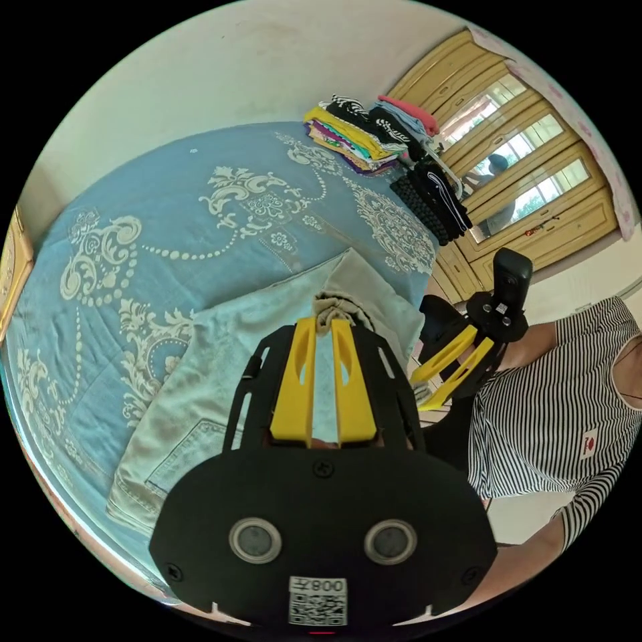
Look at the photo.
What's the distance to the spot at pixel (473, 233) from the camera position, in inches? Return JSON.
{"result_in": 50.6}
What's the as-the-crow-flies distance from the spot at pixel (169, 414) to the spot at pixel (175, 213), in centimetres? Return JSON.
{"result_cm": 44.4}
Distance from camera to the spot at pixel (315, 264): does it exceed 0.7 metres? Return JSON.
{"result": false}
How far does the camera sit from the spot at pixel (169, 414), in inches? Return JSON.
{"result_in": 8.8}
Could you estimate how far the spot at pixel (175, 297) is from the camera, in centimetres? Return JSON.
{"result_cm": 29.5}
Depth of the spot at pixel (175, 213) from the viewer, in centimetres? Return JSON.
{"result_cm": 32.0}
